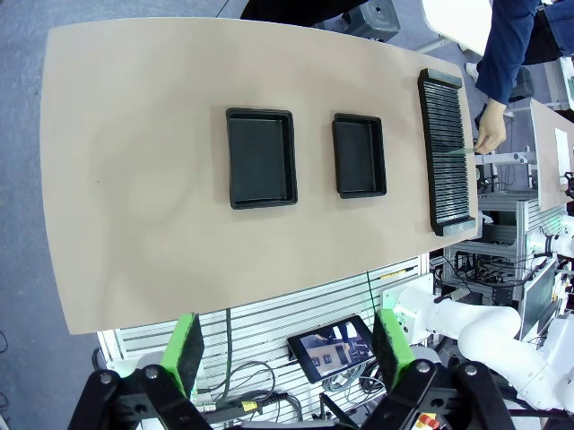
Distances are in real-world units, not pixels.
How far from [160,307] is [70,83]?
1.499 feet

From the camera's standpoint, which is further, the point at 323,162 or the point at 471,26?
the point at 471,26

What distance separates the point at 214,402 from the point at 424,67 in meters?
1.105

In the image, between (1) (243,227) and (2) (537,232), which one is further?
(2) (537,232)

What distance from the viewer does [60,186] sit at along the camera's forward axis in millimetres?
471

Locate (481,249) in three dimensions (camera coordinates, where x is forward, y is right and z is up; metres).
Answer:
(1.807, 1.239, -0.194)

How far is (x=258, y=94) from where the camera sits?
62.6 cm

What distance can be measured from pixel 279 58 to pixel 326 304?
25.57 inches

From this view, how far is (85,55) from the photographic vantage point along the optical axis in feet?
1.525

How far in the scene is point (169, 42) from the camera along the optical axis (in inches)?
21.04

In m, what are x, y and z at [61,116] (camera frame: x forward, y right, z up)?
(0.459, -0.406, 0.185)

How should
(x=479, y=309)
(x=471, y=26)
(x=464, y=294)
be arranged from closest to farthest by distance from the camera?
(x=479, y=309) < (x=471, y=26) < (x=464, y=294)

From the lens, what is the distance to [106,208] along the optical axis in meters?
0.513

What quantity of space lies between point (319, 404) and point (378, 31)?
1613 mm

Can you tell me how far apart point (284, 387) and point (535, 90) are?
180.04 inches

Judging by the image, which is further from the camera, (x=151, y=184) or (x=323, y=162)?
(x=323, y=162)

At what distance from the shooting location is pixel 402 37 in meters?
1.941

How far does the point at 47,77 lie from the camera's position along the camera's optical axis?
0.435 metres

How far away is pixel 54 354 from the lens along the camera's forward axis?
3.752ft

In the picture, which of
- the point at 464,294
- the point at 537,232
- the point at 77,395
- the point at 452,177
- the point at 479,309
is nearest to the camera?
the point at 479,309

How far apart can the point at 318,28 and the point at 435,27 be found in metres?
0.915

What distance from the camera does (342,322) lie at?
0.910m

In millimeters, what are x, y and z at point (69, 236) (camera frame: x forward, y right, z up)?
(484, -387, -30)
